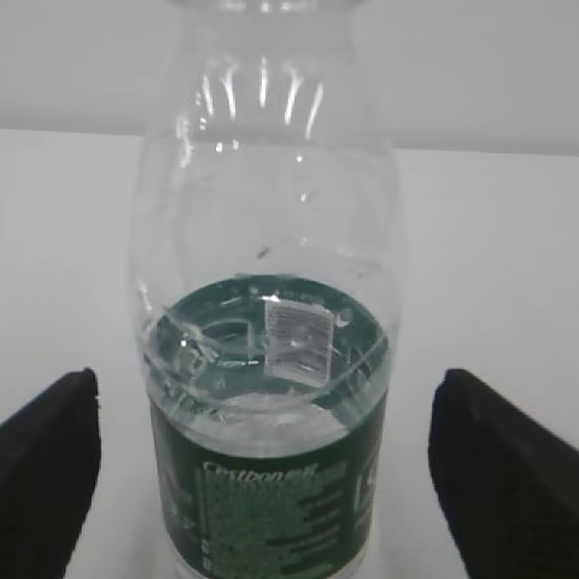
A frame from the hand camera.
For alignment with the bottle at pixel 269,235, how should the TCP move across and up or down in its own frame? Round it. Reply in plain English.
The in-plane displacement from the gripper axis to the bottle at pixel 269,235 amounts to 1 centimeter right and 5 centimeters down.
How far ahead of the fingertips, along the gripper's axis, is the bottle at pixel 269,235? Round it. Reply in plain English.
Counting only the direction the gripper points, the bottle at pixel 269,235 is ahead of the jaw tips by 20 centimeters.
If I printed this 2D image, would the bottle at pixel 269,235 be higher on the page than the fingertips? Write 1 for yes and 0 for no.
1.
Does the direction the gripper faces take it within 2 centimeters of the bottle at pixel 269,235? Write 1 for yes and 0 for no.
0
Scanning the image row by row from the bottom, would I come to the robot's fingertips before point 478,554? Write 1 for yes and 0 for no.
0.
